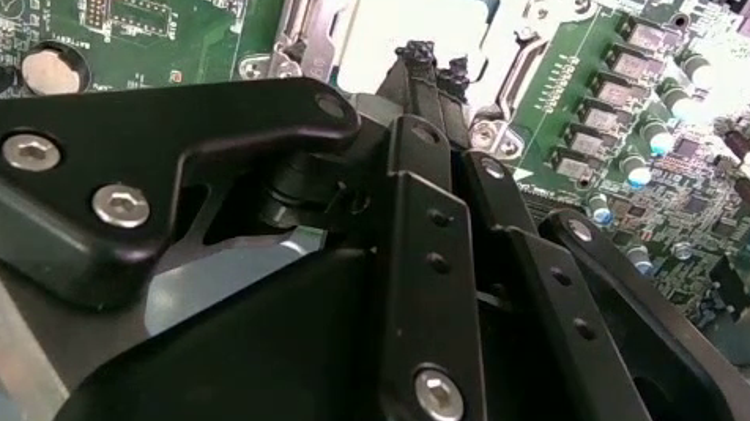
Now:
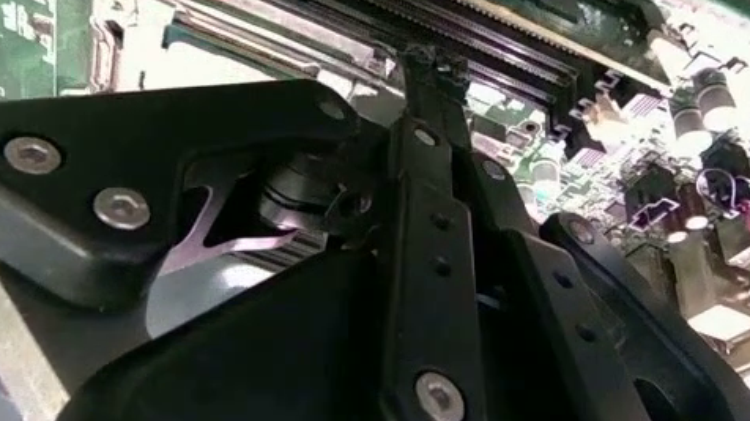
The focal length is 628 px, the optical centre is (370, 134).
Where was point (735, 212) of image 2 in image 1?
out of view
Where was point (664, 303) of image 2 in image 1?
on the gripper
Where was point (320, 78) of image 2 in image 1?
out of view
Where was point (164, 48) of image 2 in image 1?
out of view
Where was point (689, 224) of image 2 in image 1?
out of view
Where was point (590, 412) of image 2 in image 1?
on the gripper
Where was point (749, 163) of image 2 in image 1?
out of view
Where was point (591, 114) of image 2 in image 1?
out of view
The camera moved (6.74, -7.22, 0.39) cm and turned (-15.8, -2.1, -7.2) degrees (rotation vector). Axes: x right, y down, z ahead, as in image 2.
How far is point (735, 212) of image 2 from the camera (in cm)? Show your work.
Same point in image 1: out of view, so can't triangulate
Depth by eye ≈ 15.7 cm
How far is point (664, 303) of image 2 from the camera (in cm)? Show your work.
Same point in image 1: it moves with the camera, so can't triangulate
Depth by eye ≈ 10.8 cm
